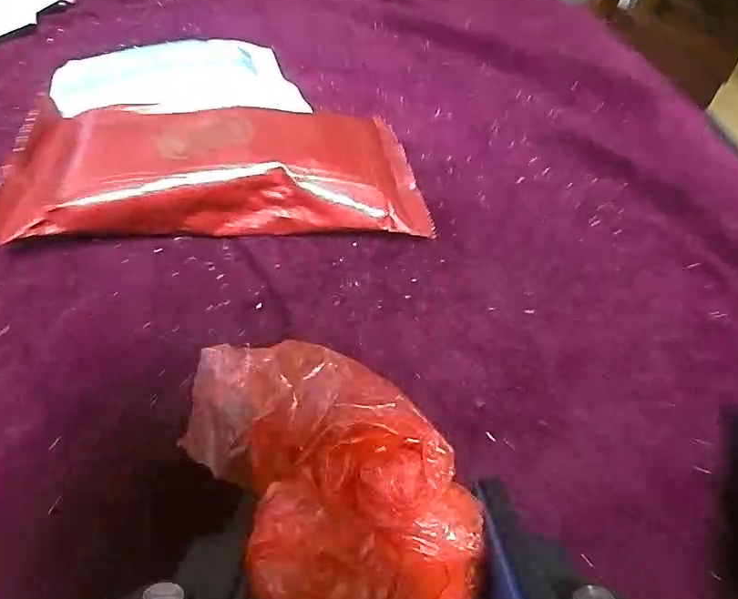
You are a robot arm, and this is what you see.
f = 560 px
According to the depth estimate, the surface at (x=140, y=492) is fourteen centimetres from the camera.
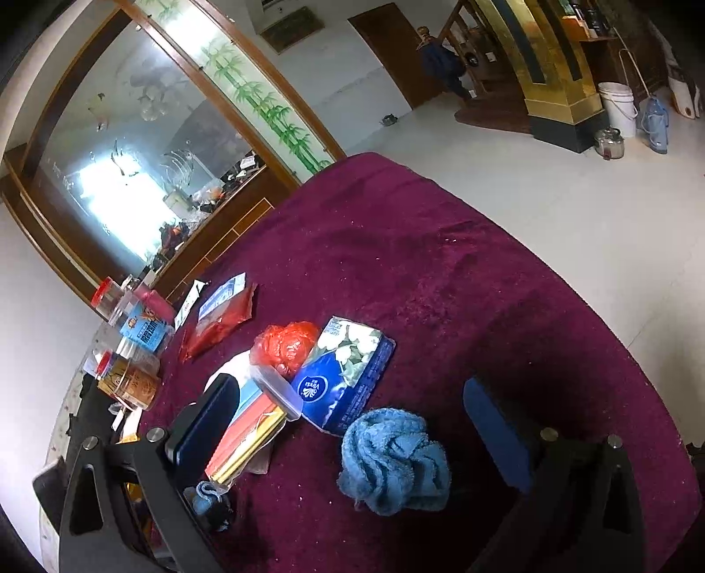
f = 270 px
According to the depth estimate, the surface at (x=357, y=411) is sixteen centimetres from the camera.
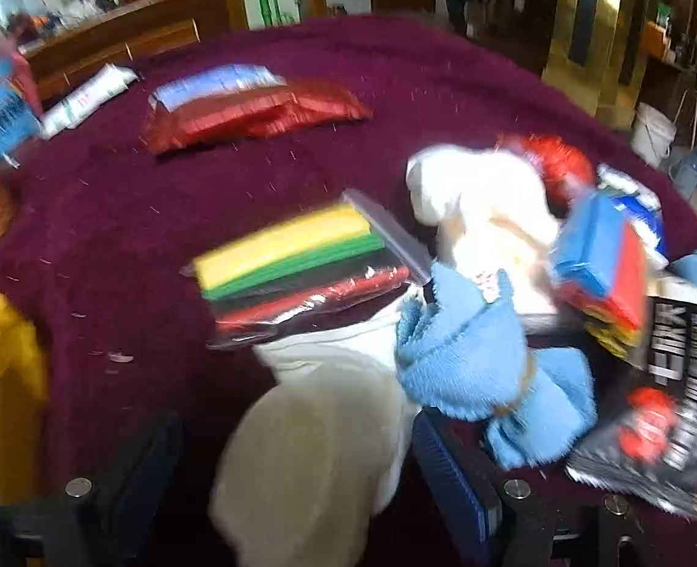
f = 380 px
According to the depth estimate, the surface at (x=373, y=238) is seventeen centimetres from the camera.
